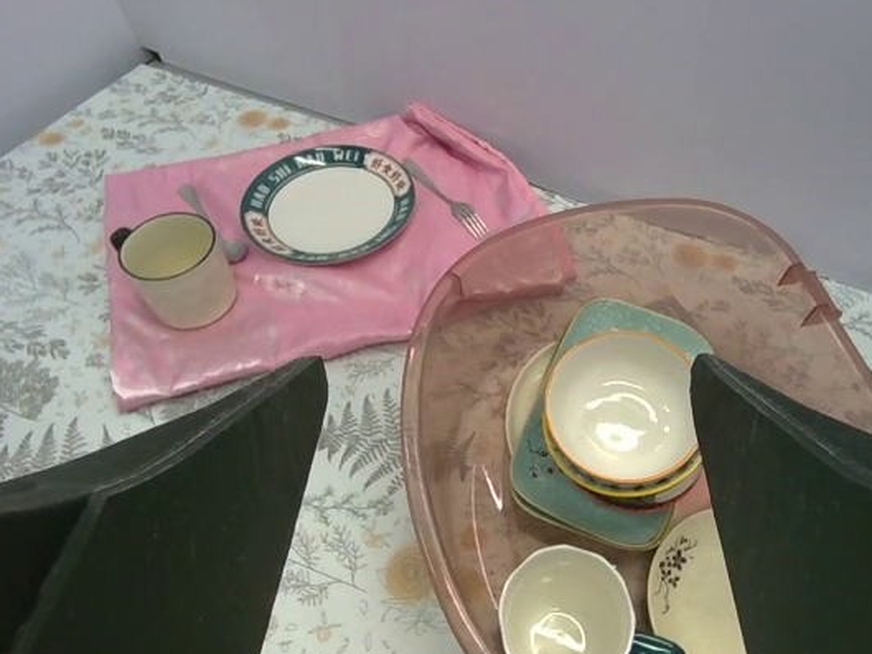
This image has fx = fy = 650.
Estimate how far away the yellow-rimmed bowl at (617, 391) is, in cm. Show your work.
Physical size ≈ 11.0 cm
Opposite edges: (614, 331), (623, 484)
Size in pixels = sqrt((623 - 614)^2 + (484 - 331)^2) = 153 px
Depth = focal length * physical size / size in pixels = 650 * 11.0 / 153 = 46.7 cm
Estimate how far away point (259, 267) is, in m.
0.701
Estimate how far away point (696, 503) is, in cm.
55.0
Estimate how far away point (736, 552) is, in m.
0.118
